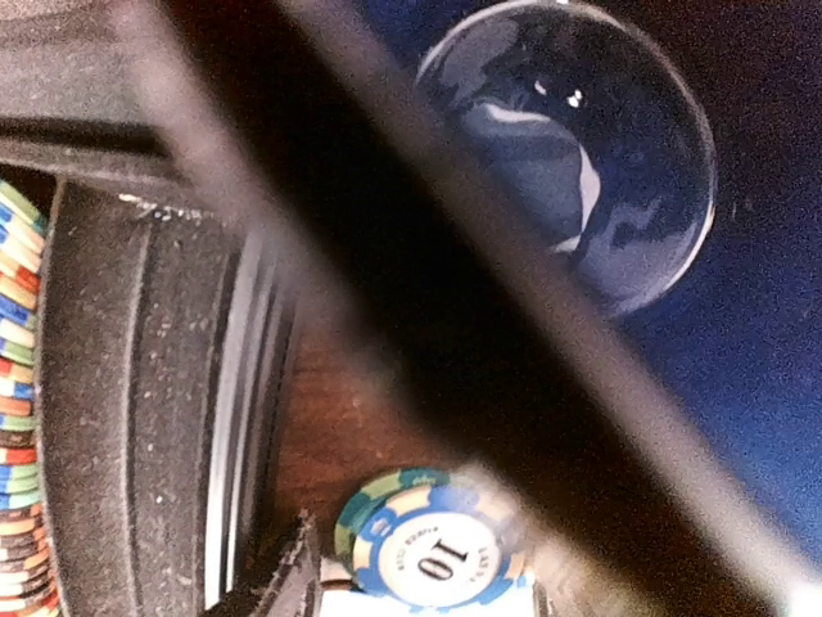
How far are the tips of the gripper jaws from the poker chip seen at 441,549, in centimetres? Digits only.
0.5

